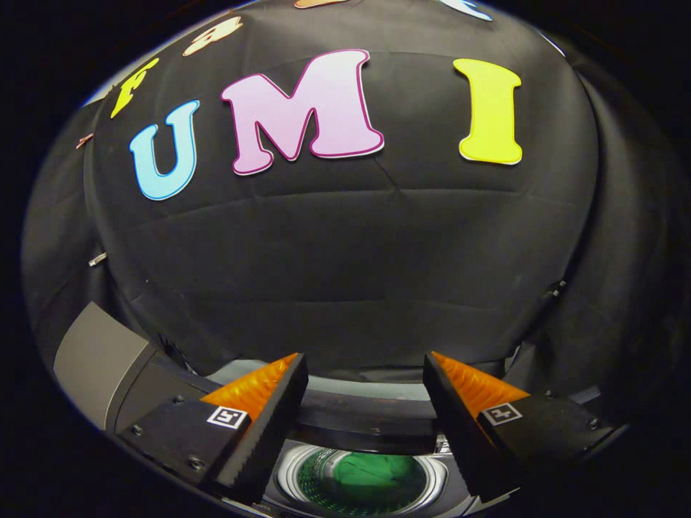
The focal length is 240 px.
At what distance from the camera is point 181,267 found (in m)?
0.708

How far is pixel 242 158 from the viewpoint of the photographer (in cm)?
49.0

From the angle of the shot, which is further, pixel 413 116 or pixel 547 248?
pixel 547 248

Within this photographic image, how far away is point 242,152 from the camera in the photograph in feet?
1.581

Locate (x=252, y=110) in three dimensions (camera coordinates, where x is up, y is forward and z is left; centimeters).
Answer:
(40.3, 41.7, 23.0)

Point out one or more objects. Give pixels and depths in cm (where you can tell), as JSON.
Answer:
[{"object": "washing machine", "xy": [109, 360]}, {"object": "black cloth wall", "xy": [346, 273], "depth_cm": 61.9}]

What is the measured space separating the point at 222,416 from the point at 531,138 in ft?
2.275

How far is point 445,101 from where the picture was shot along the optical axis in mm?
357

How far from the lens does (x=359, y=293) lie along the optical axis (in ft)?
2.129

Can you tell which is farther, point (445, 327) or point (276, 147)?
point (445, 327)

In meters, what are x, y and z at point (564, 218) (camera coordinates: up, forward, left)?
(0.142, 0.433, -0.602)

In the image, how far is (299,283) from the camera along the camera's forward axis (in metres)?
0.660

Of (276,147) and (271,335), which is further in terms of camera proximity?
(271,335)

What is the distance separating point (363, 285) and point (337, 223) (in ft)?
0.680

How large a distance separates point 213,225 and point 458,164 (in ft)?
2.158

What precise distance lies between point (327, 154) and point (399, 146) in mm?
154

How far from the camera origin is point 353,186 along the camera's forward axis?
1.628 ft

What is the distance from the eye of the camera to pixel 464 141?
0.401m
